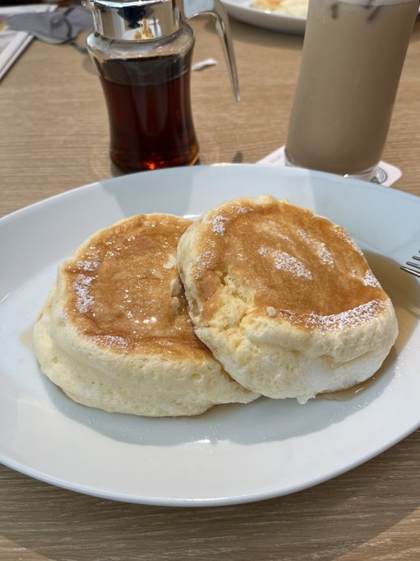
how long the stack of pancakes in real life
(in metres) A rough figure will do.
Answer:
Around 0.17 meters.
need width of the fluffy pancake at (x=129, y=327)
(in metres) A rough figure will do.
Answer:
Around 0.09 meters.
How far does the dark maple syrup at (x=150, y=112) sit from the stack of pancakes at (x=217, y=315)? (in metres) A rough figure will do.
Answer:
Around 0.18 meters.
Checking: how far is the fluffy pancake at (x=129, y=327) from the paper coaster at (x=380, y=171)? (in metres) A rough figure will do.
Answer:
Around 0.24 meters.
What's the physical length of the paper coaster? (in metres) A rough figure will do.
Answer:
Around 0.10 meters.
